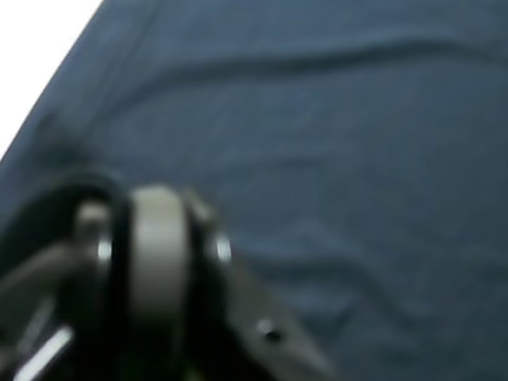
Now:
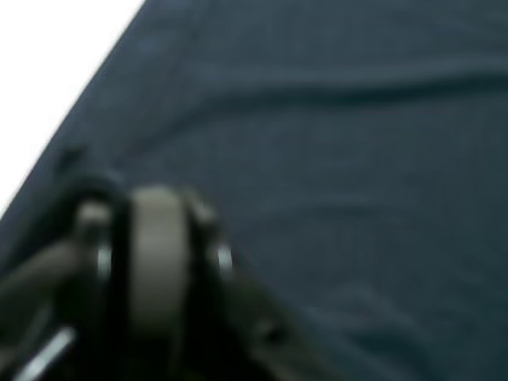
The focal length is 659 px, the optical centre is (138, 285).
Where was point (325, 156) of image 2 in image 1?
[273, 117]
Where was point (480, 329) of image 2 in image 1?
[426, 259]
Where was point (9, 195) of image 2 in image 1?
out of view
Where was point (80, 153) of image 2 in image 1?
[55, 121]
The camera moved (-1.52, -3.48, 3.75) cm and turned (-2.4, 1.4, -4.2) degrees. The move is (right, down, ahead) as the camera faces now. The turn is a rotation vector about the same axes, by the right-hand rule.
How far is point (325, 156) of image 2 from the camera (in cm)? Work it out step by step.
In image 1: (273, 117)
Lens distortion: small
Without the rotation = (273, 117) rotated by (2.4, -1.4, 4.2) degrees = (271, 98)
Shift in y = 98 - 156 = -58 px
Pixels from centre = 98 - 285 = -187 px
Depth = (focal length · move down - pixels from centre · move ahead) / shift = (659 · (-3.48) - (-187) · 3.75) / (-58) = (-2293.32 - (-701.25)) / (-58) = -1592.07 / (-58) = 27.4 cm
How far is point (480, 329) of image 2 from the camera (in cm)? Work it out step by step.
In image 1: (426, 259)
Lens distortion: small
Without the rotation = (426, 259) rotated by (2.4, -1.4, 4.2) degrees = (410, 252)
Shift in y = 252 - 329 = -77 px
Pixels from centre = 252 - 285 = -33 px
Depth = (focal length · move down - pixels from centre · move ahead) / shift = (659 · (-3.48) - (-33) · 3.75) / (-77) = (-2293.32 - (-123.75)) / (-77) = -2169.57 / (-77) = 28.2 cm
